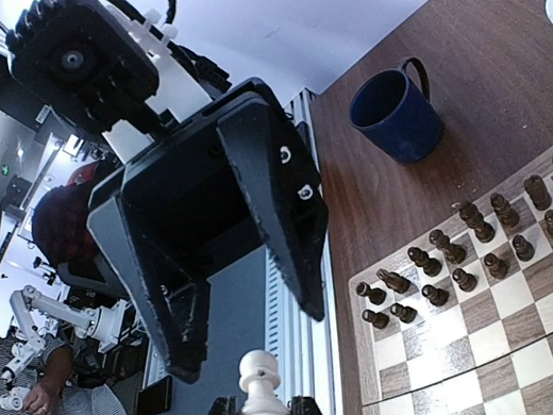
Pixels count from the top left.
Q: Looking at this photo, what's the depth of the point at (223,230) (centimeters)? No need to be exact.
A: I'd estimate 17cm.
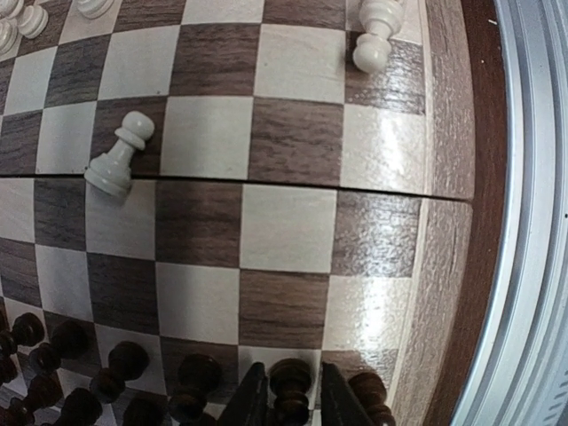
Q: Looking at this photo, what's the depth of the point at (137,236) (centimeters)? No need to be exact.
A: I'd estimate 10cm.
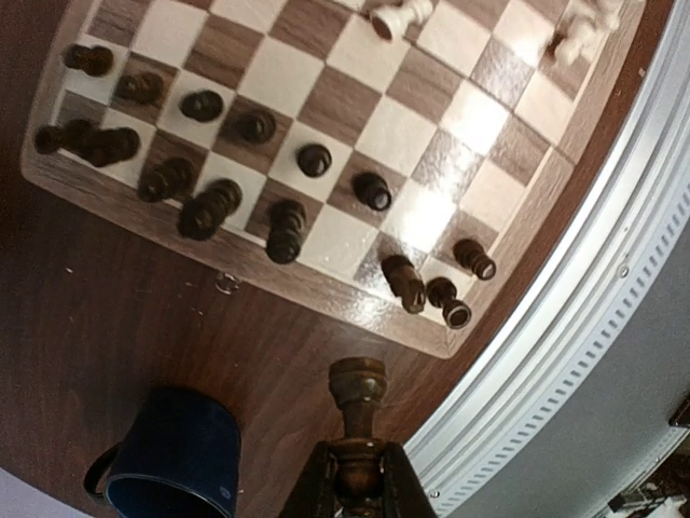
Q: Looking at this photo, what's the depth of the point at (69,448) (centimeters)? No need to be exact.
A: I'd estimate 25cm.
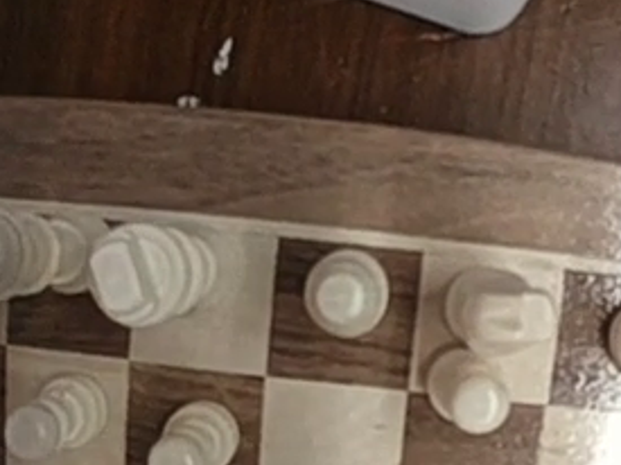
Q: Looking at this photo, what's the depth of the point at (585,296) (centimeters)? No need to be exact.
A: I'd estimate 15cm.
